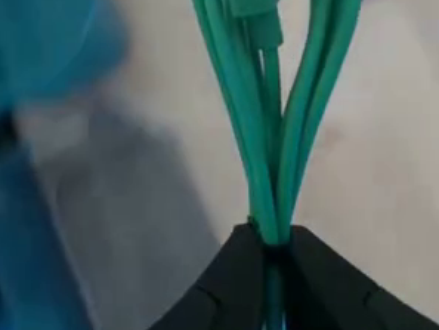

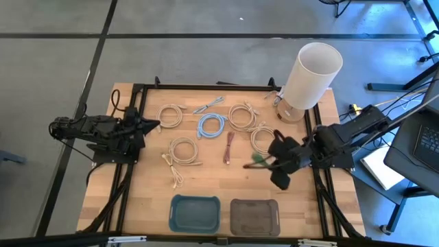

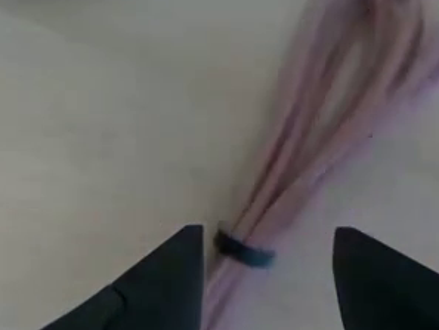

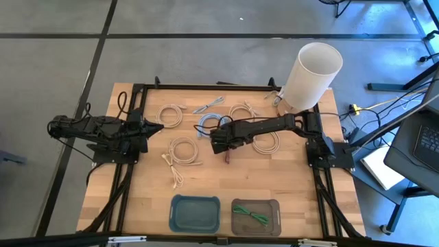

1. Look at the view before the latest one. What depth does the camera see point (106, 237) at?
12.6 cm.
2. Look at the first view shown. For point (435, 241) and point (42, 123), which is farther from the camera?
Point (42, 123).
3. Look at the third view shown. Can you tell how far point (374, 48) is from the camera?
11.3 cm.
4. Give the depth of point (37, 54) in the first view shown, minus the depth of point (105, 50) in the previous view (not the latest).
31.0 cm.
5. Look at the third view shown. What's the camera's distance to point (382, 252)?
9.0 cm.
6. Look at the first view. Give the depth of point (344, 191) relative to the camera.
34.6 cm.
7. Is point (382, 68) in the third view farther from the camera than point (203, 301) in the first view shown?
Yes.
